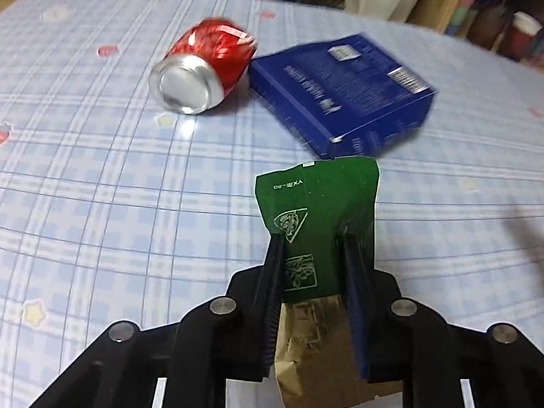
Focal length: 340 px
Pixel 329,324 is 9.1 cm above the tabletop.
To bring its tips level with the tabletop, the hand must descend 8.6 cm.
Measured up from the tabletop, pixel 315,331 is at 9.2 cm.
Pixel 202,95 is 3.1 cm above the tabletop.
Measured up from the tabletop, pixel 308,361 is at 9.2 cm.
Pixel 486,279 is 0.0 cm above the tabletop.
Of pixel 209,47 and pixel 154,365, pixel 209,47 is lower.
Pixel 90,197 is 0.0 cm above the tabletop.
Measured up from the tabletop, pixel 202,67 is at 5.5 cm.
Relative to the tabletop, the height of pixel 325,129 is 4.3 cm.
